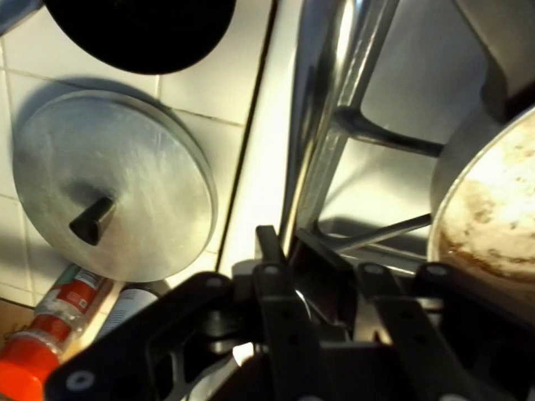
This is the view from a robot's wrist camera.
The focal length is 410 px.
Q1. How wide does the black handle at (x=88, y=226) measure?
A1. roughly 1.9cm

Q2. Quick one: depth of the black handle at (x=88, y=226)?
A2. roughly 26.8cm

